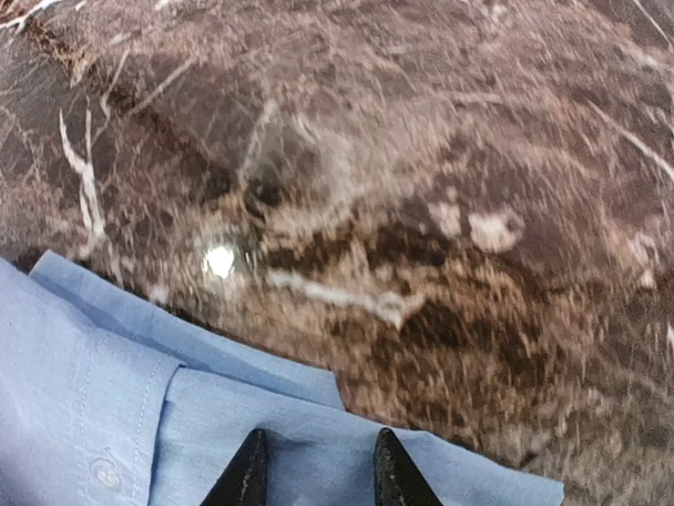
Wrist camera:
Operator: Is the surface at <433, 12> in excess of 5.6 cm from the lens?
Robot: Yep
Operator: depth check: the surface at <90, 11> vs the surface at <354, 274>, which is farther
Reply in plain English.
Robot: Looks like the surface at <90, 11>.
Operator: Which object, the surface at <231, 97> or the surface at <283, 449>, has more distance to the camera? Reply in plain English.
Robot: The surface at <231, 97>.
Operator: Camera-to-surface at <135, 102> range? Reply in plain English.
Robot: 13.4 cm from the camera.
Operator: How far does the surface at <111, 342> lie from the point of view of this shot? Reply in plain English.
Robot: Its depth is about 10.5 cm.
